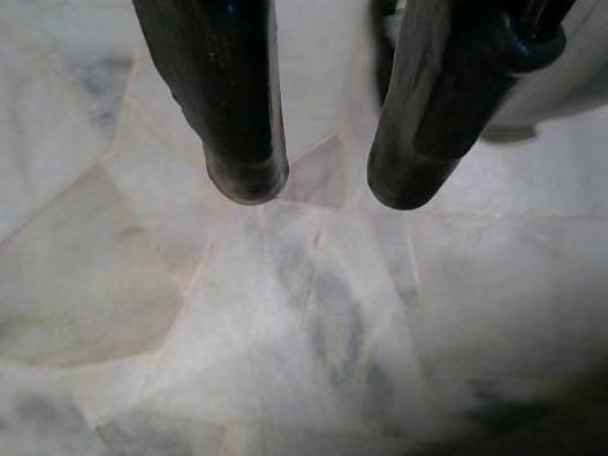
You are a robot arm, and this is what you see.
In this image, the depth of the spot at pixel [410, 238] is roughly 61.3 cm.
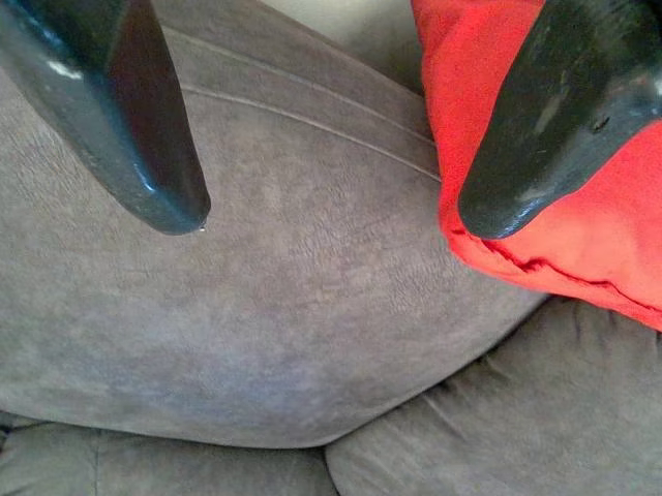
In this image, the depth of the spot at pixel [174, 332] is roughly 35.1 cm.
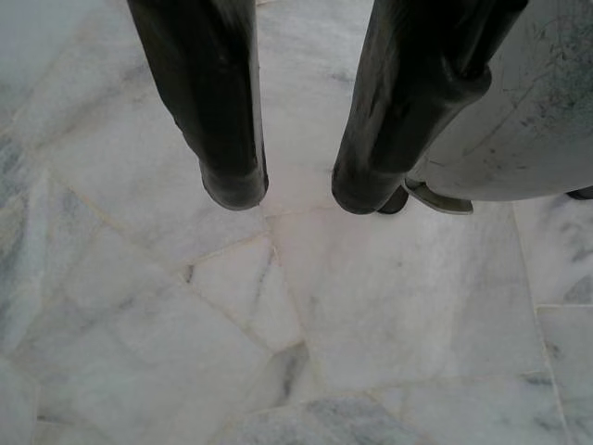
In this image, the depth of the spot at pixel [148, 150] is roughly 62.9 cm.
